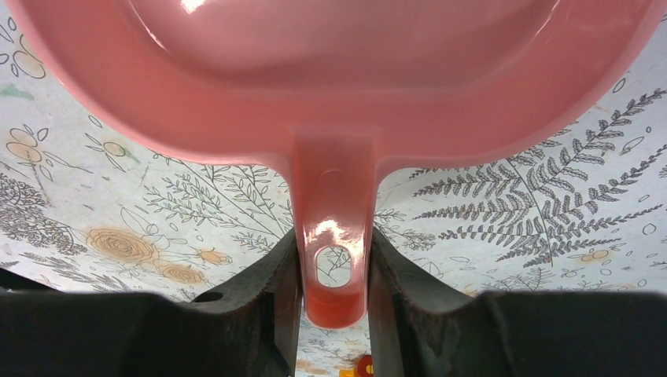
Q1. Could you tell me how far apart the spot at pixel (315, 152) and the spot at pixel (543, 56) really are? Reply in plain English.
A1. Around 6.8 cm.

Q2. The spot at pixel (32, 206) is less than 8 cm from camera, true? (yes/no)
A2. no

Q3. Camera-to-spot at pixel (628, 111) range? Reply in plain English.
A3. Looks like 11.9 cm.

Q4. How far off is the spot at pixel (315, 152) from whoever took this picture? Reply in plain English.
A4. Looks like 9.8 cm.

Q5. Which is the more faraway one, the spot at pixel (638, 163) or the spot at pixel (555, 89)? Reply in plain English.
A5. I'd go with the spot at pixel (638, 163).

Q6. What's the spatial distance between the spot at pixel (555, 89) and the spot at pixel (638, 163)? Reply in plain English.
A6. ~8.4 cm

